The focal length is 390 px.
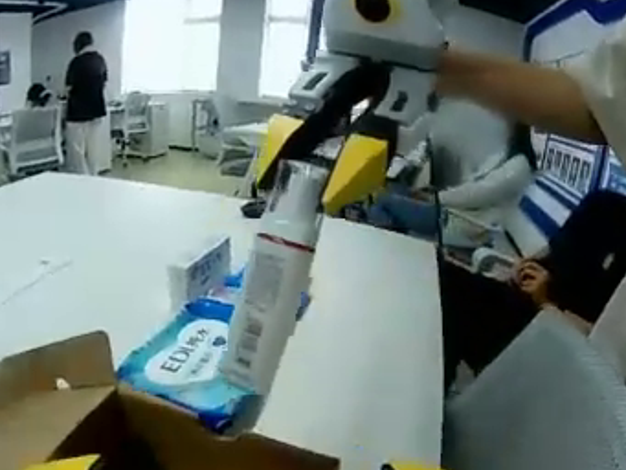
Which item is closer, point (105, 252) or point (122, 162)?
point (105, 252)

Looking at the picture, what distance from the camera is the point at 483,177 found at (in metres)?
1.701

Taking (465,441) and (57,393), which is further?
(465,441)

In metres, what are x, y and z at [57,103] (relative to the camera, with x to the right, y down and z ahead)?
(-1.977, -1.146, 2.502)

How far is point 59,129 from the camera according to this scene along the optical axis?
8.514 ft

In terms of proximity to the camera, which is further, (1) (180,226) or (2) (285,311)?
(1) (180,226)

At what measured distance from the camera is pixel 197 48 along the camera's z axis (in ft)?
14.377

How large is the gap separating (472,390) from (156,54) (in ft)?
17.276

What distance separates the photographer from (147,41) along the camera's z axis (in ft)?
14.354

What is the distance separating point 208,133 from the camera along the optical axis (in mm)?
4512

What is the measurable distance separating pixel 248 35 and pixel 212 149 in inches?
60.22

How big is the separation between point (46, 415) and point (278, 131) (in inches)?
9.64

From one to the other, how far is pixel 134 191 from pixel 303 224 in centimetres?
84.1

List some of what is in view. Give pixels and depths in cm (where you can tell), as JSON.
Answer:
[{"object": "clear-capped spray bottle", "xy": [270, 289]}, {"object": "small white carton", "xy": [208, 267], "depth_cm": 48.8}]

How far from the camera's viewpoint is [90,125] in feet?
9.895

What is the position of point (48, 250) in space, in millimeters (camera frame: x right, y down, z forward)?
(-447, 15, 550)

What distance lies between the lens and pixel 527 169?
5.145 ft

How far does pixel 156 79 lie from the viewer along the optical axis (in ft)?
14.831
